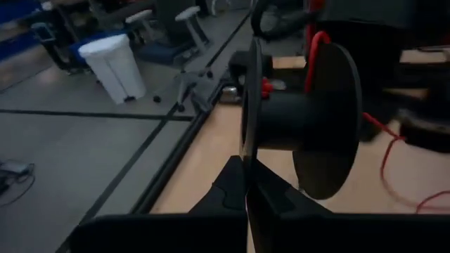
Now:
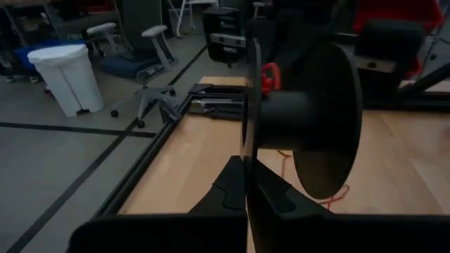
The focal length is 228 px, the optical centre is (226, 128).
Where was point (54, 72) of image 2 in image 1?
[102, 63]
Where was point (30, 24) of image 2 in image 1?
[79, 19]
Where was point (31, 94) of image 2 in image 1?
[86, 85]
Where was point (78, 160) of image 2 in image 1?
[127, 144]
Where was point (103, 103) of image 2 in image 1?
[145, 89]
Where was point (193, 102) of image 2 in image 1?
[224, 90]
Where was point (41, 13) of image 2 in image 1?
[89, 7]
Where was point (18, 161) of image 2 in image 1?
[81, 146]
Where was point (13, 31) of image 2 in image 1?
[67, 29]
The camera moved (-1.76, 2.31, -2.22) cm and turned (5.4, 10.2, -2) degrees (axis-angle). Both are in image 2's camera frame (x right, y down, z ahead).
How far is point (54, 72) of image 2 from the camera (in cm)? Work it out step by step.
Same point in image 1: (102, 63)
Lens distortion: small
Without the rotation = (102, 63) rotated by (-5.4, -10.2, 2) degrees = (50, 74)
Parallax in x = 50 − 54 = -4 px, too small to triangulate
Depth by eye ≈ 193.7 cm
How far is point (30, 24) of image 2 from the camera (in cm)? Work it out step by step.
Same point in image 1: (79, 19)
Lens distortion: small
Without the rotation = (79, 19) rotated by (-5.4, -10.2, 2) degrees = (26, 25)
Parallax in x = 26 − 30 = -4 px, too small to triangulate
Depth by eye ≈ 273.8 cm
